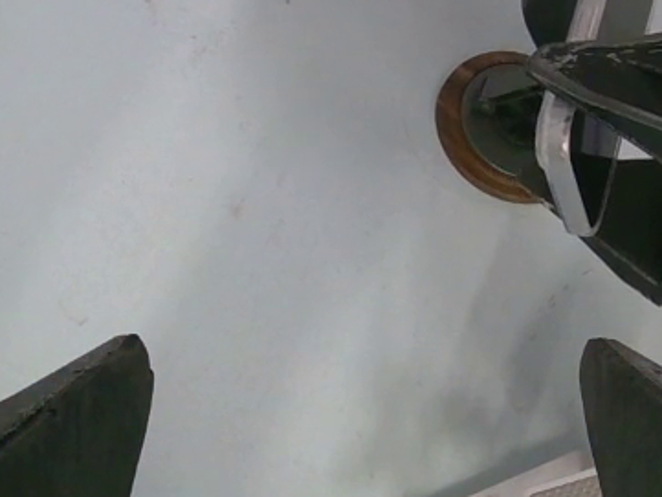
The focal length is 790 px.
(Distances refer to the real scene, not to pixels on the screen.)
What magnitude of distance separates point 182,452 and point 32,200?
140 mm

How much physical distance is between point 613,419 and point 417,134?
321 millimetres

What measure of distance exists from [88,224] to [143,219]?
0.03 meters

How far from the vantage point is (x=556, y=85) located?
11.07 inches

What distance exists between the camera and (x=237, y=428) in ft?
1.20

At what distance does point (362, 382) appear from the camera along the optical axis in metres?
0.38

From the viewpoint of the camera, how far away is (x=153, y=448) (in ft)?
1.18

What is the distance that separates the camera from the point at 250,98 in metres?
0.42

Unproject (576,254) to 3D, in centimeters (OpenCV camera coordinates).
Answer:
(13.6, 0.3, 42.8)

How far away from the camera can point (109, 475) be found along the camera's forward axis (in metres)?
0.13

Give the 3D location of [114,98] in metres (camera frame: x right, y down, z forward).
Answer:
(-0.110, -0.077, 0.409)

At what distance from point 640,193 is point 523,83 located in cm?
12.5

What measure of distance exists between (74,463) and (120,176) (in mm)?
296

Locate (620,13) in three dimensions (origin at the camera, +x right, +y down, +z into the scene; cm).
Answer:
(12.0, -9.7, 32.0)

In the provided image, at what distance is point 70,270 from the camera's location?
377 mm

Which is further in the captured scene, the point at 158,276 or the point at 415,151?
the point at 415,151

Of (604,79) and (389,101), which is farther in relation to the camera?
(389,101)

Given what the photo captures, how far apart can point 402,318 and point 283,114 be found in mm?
125

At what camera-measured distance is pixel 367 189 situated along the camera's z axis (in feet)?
1.37

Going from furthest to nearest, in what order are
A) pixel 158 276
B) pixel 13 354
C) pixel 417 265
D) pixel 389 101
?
pixel 389 101 → pixel 417 265 → pixel 158 276 → pixel 13 354

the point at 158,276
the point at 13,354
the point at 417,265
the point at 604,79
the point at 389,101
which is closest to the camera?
the point at 604,79

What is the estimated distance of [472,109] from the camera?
43.5cm

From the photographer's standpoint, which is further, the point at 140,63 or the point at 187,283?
the point at 140,63
